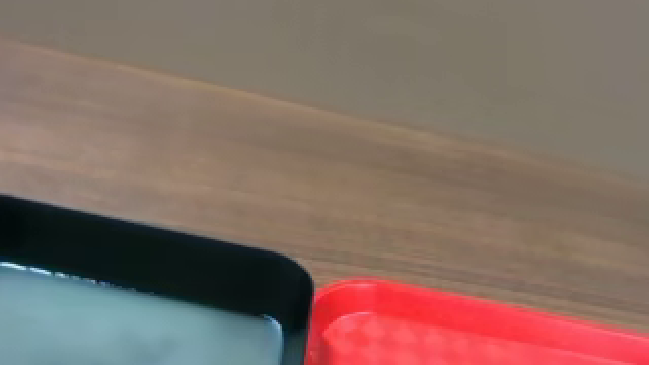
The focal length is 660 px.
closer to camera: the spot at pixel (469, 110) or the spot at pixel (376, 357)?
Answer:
The spot at pixel (376, 357)
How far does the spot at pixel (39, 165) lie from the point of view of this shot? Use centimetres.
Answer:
Roughly 43.9 cm
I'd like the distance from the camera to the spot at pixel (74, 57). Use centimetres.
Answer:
Roughly 58.8 cm
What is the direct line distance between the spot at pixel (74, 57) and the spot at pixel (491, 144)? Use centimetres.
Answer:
Roughly 38.4 cm
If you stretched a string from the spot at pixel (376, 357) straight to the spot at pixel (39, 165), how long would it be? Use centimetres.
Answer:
Roughly 25.2 cm
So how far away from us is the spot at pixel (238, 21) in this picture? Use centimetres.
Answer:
Roughly 57.3 cm
